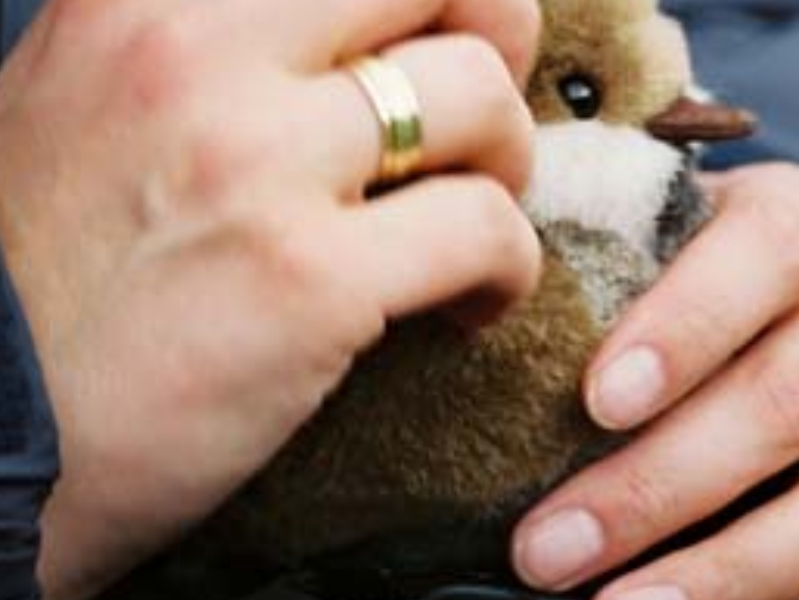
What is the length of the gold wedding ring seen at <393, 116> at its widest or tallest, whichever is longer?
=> 2.2 cm.
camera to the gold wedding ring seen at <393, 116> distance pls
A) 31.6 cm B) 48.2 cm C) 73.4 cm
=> C
